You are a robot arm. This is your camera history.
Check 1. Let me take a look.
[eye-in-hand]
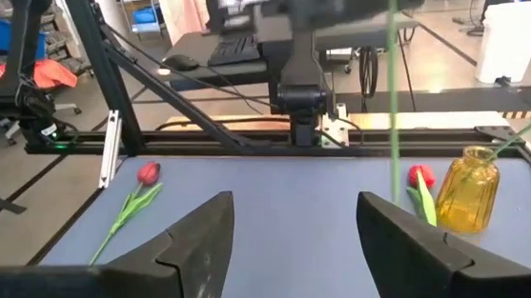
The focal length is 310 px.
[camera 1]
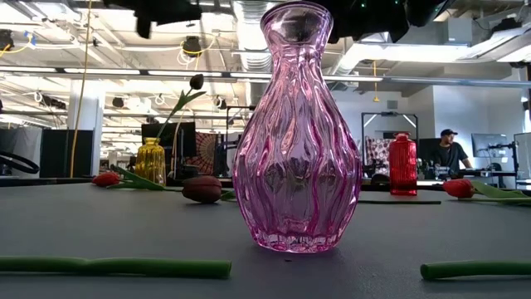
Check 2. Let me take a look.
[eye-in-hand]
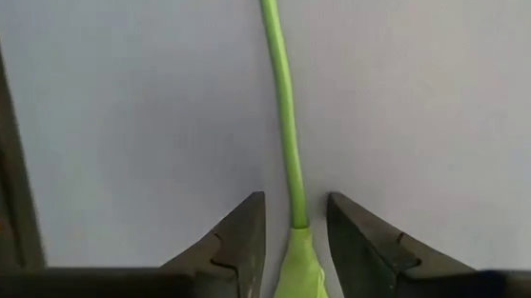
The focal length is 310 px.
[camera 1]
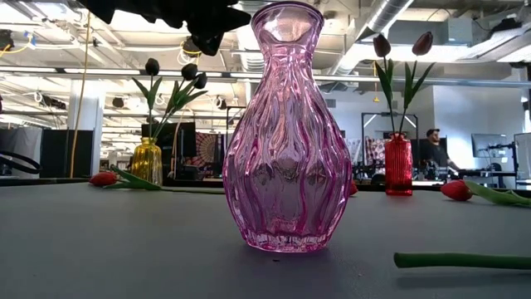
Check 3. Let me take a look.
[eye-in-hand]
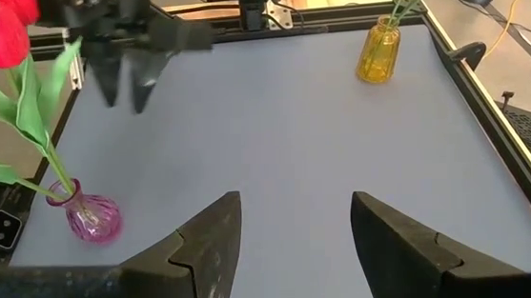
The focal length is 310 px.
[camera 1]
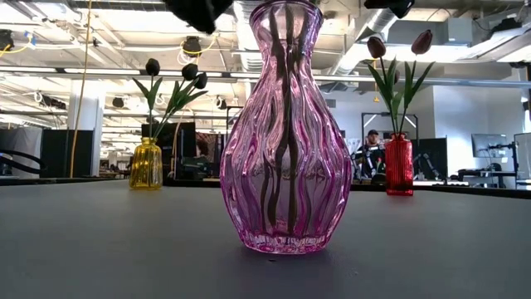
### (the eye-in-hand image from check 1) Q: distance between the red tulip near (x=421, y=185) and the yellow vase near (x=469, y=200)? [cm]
7.3 centimeters

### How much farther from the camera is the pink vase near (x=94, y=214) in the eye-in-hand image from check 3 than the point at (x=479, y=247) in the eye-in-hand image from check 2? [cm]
27.6 centimeters

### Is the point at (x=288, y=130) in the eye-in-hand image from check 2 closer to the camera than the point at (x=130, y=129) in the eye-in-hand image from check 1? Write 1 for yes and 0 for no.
1

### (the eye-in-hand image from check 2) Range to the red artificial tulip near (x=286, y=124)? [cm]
10.8 centimeters

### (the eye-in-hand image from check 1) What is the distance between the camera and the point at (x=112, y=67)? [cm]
56.7 centimeters

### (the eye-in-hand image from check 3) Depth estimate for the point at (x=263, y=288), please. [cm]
38.0 centimeters

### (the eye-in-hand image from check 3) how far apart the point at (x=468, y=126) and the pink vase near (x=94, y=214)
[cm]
58.2 centimeters

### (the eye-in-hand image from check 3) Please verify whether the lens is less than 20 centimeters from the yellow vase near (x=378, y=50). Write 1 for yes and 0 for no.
0

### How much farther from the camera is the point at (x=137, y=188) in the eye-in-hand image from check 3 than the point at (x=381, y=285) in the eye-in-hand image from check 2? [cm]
41.8 centimeters

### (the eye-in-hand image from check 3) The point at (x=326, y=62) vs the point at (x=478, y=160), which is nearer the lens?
The point at (x=478, y=160)

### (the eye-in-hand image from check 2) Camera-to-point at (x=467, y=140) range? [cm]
10.2 centimeters

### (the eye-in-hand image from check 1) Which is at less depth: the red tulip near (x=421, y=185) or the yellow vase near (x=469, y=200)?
The yellow vase

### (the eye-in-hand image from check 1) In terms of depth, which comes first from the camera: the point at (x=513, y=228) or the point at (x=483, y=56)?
The point at (x=513, y=228)

